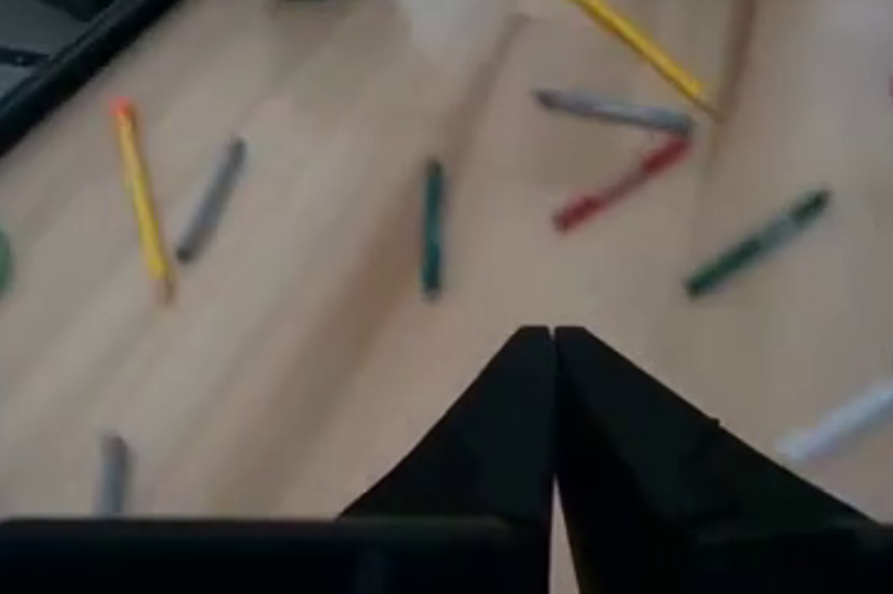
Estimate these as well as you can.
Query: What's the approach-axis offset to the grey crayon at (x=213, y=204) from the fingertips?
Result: approximately 0.291 m
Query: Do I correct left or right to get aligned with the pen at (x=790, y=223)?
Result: right
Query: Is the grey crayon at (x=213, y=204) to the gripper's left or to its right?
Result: left
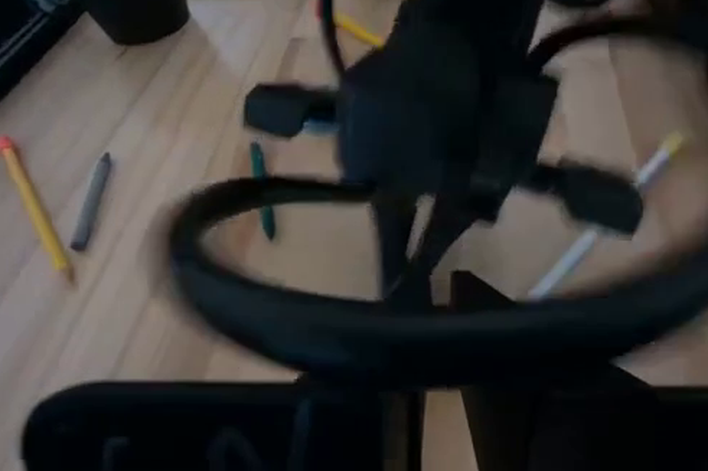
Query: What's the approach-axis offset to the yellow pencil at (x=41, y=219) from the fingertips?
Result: approximately 0.193 m
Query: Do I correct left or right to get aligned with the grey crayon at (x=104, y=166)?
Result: left
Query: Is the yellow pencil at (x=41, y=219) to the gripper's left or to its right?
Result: left
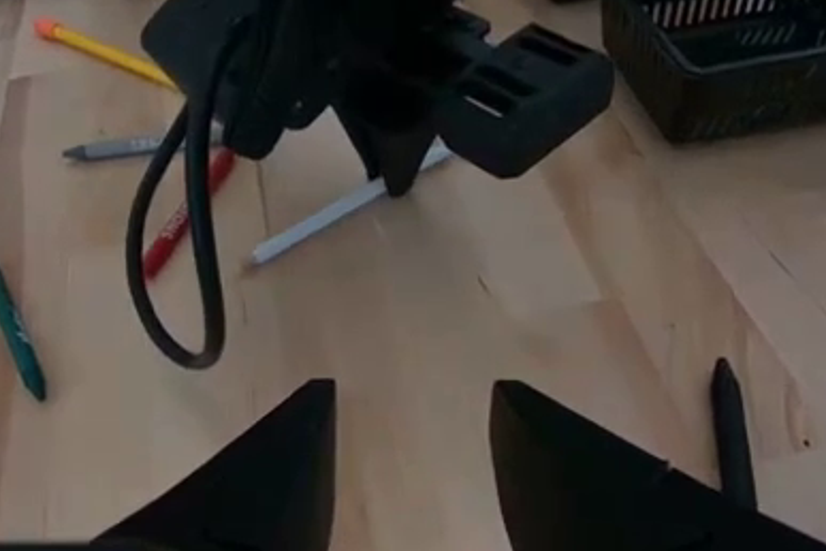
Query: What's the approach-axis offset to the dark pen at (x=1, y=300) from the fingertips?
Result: approximately 0.185 m
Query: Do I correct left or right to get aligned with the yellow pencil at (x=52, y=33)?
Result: left
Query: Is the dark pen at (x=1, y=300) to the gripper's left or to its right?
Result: left
